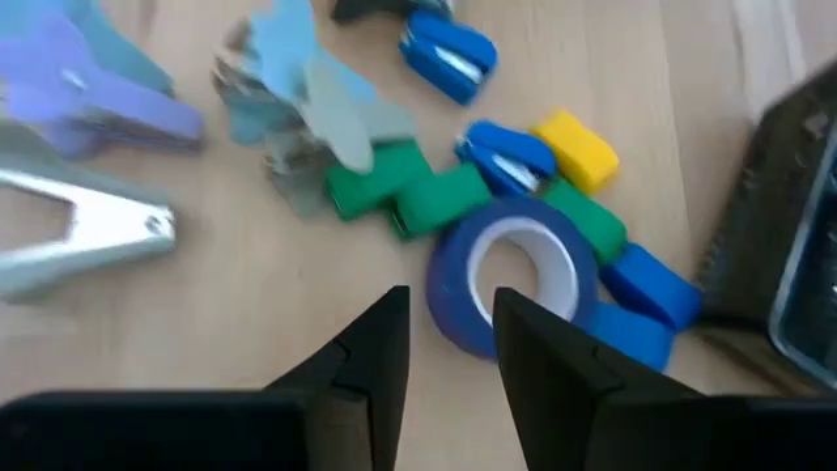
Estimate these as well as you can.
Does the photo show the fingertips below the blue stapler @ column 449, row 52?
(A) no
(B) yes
(B)
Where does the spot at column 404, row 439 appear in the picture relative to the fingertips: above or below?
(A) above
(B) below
(B)
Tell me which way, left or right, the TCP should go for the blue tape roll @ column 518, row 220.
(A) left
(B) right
(B)
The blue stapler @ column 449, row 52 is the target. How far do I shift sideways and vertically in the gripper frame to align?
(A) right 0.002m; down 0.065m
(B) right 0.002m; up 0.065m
(B)
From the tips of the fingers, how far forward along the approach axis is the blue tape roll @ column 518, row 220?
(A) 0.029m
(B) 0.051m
(B)
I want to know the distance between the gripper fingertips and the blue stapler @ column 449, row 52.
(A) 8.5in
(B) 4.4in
(B)
